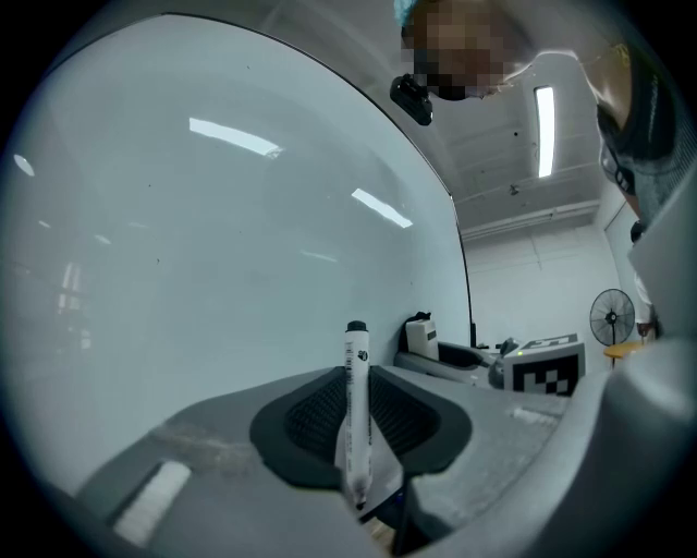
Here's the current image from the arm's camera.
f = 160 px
Seen from the camera, the white marker located at 356,398 lies at a depth of 97 millimeters.
Pixel 331,278 is at a depth of 154 millimeters.
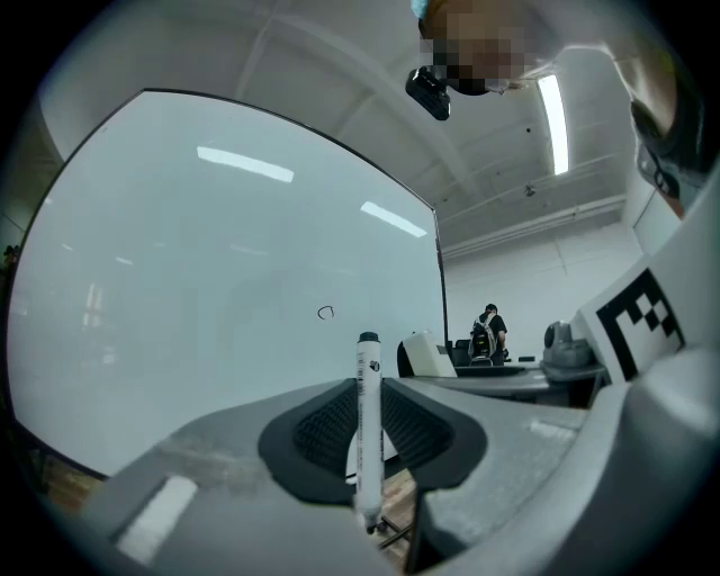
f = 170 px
Seen from the camera, the black cap located at 369,336 lies at a depth of 116 millimeters.
Pixel 414,406 is at a depth of 70 millimeters.
